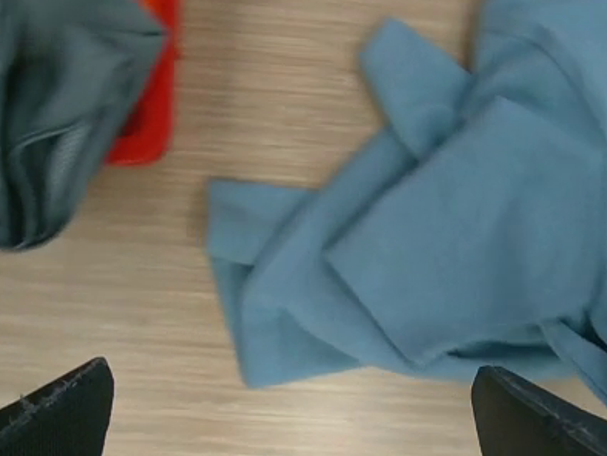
- Current distance from fingertips to the cloth at column 564, row 207? A rough figure will do. Reply in plain English.
- About 26 centimetres.
